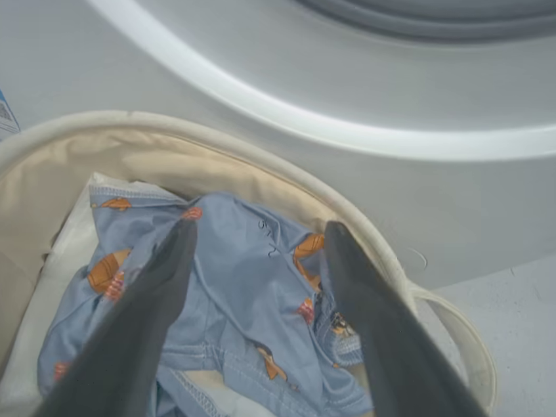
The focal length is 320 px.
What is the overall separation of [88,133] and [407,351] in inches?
9.41

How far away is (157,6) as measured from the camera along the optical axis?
0.614 feet

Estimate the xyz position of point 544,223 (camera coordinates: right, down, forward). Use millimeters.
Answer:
(216, 12, 264)

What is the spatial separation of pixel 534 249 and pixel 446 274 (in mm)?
106

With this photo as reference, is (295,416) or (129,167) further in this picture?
(129,167)

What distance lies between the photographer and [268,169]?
0.26 meters

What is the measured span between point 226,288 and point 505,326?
52.2 centimetres

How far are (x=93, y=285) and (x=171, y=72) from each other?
154 millimetres

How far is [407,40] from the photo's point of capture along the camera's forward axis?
179 mm

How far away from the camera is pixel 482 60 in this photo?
18.0 centimetres

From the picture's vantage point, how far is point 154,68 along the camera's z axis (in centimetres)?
20.7

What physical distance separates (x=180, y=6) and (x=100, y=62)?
7.2 centimetres

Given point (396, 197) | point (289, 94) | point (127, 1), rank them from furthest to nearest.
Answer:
point (396, 197)
point (289, 94)
point (127, 1)

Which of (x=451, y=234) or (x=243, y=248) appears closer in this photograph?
(x=243, y=248)

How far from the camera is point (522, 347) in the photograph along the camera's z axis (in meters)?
0.52

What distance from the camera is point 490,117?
208mm

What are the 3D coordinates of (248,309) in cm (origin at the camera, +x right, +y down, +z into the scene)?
(-1.8, 6.2, 20.0)

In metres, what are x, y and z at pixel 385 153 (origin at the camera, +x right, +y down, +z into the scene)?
(0.077, -0.040, 0.236)

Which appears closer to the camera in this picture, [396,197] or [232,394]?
[232,394]

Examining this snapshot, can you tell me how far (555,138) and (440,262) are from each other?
0.20 m

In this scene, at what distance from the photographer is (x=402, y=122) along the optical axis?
0.745ft

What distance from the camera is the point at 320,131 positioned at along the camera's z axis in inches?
9.34

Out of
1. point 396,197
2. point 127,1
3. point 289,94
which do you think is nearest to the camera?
point 127,1
